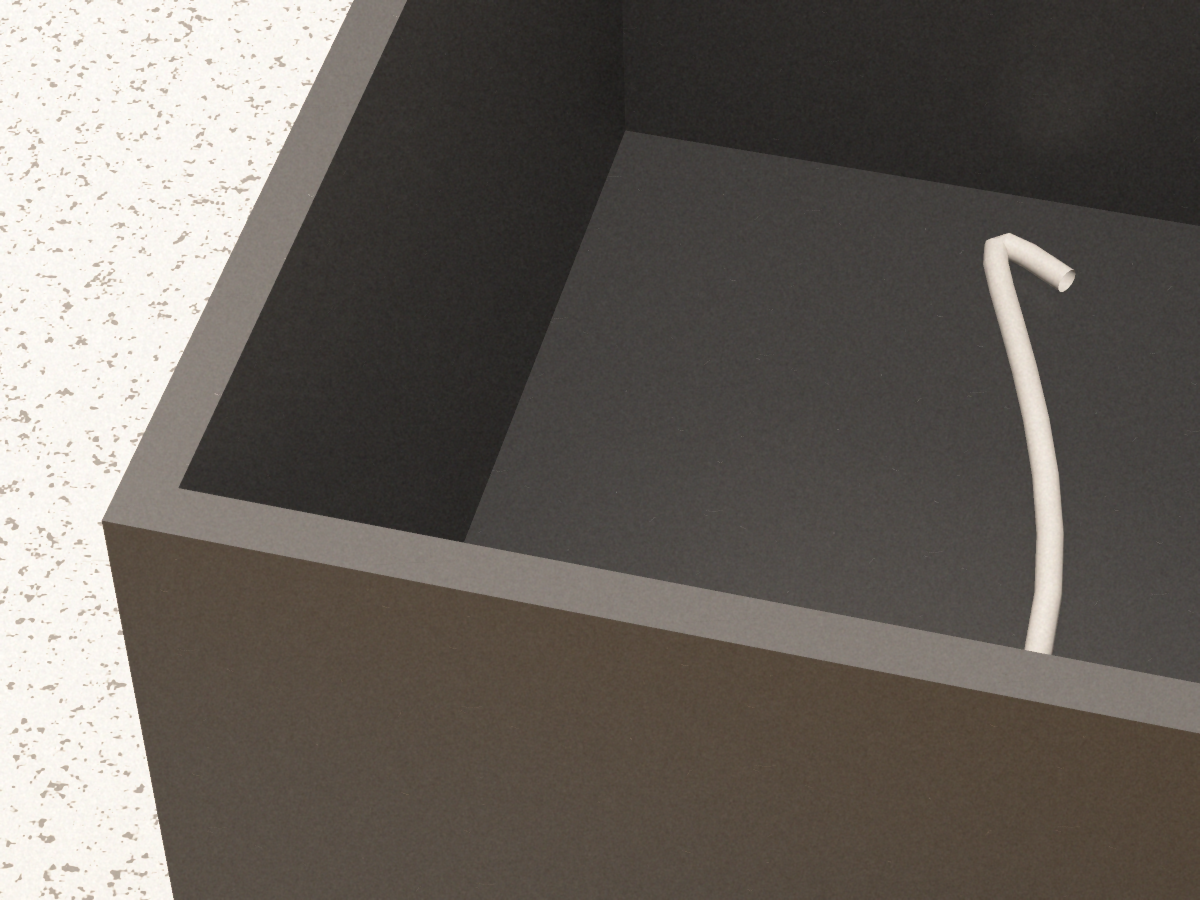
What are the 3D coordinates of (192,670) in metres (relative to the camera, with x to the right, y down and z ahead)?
(-0.071, 0.038, 0.622)

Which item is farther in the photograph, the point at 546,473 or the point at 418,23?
the point at 546,473

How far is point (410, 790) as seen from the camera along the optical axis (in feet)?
2.068

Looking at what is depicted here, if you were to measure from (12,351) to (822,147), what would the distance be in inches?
8.10

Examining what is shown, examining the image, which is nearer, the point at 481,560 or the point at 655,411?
the point at 481,560

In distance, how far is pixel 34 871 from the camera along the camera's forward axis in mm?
758

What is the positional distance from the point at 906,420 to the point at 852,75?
92 mm

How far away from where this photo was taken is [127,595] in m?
0.611

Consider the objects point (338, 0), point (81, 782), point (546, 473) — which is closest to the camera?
point (81, 782)

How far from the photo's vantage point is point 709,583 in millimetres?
804

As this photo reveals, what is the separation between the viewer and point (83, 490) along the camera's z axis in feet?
2.728

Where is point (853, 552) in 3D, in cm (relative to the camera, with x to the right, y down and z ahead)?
(5.7, 2.3, 80.9)

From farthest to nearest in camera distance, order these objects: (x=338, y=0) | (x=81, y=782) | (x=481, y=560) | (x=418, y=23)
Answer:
1. (x=338, y=0)
2. (x=81, y=782)
3. (x=418, y=23)
4. (x=481, y=560)

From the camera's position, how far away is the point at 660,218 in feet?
2.901

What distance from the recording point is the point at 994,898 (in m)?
0.608

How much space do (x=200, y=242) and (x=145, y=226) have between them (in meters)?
0.015

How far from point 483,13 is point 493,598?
0.648ft

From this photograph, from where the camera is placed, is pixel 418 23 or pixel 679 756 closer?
pixel 679 756

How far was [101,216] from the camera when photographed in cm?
89.4

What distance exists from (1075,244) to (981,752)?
12.44 inches

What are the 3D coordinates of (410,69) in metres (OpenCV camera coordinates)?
(-0.037, -0.074, 0.697)

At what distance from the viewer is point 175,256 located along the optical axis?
88.3 centimetres

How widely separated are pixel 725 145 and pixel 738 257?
4.0 centimetres
